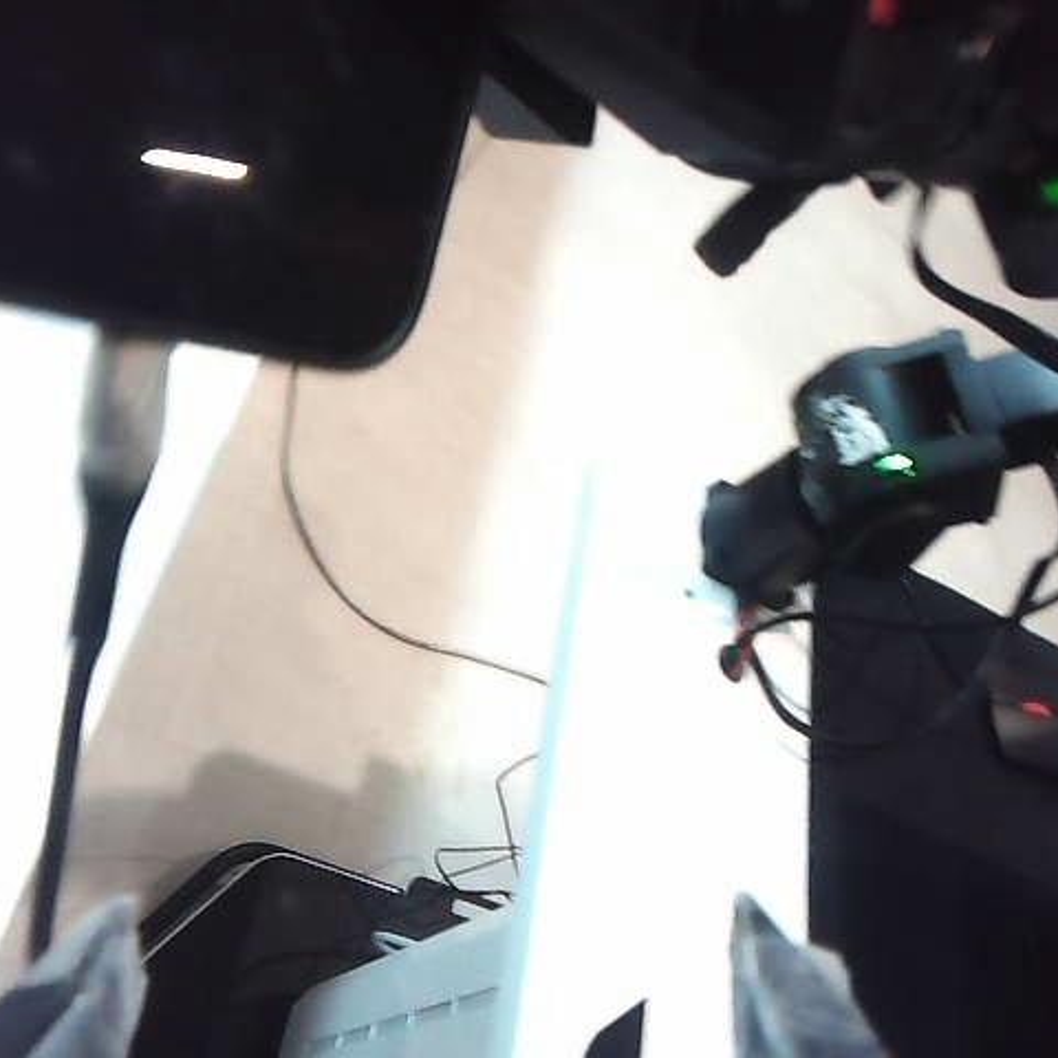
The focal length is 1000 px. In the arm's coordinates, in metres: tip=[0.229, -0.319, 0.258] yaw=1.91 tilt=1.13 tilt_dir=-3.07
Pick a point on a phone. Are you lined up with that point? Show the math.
Phone: pixel (139, 166)
Spot straight below the gripper: below the picture
Offset right in the picture ≈ -0.045 m
Offset up in the picture ≈ 0.077 m
Picture right, in the arm's axes = (cos(yaw), sin(yaw)) = (cos(1.91), sin(1.91)) = (-0.333, 0.943)
Picture up, in the arm's axes = (-sin(yaw), cos(yaw)) = (-0.943, -0.333)
Move = offset right * picture right + offset up * picture up = -0.045 * (-0.333, 0.943) + 0.077 * (-0.943, -0.333) = (-0.058, -0.068) m
Goal = tip + move = (0.229, -0.319) + (-0.058, -0.068) = (0.171, -0.387) m
Length of the move = sqrt((-0.058)^2 + (-0.068)^2) = 0.089 m
Lined up (within 0.02 m)? 0.089 >= 0.02, so no
